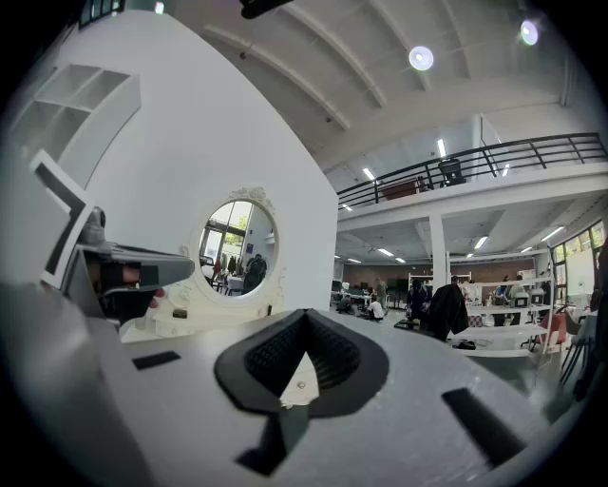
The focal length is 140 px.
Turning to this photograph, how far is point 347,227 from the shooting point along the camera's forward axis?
3.742 metres

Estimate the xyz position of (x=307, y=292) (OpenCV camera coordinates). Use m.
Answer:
(0.021, 0.412, 1.103)

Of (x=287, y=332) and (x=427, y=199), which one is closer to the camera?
(x=287, y=332)

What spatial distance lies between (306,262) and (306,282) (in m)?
0.166

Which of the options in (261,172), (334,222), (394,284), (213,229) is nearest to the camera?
(213,229)

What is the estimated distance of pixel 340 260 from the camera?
6152 millimetres

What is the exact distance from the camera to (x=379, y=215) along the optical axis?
3088mm

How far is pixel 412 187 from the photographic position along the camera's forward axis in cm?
270.8

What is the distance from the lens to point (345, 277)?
644.9cm

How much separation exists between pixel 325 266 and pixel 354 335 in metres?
1.254

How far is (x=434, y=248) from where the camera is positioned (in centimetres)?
200.7

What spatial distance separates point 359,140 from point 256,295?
505.1 cm

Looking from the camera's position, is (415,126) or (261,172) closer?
(261,172)

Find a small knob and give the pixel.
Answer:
(301, 385)

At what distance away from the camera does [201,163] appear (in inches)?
24.65

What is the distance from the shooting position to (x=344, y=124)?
3790 millimetres

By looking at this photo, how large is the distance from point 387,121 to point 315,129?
2.322 meters

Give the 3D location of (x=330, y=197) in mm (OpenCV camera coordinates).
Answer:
(269, -463, 1467)
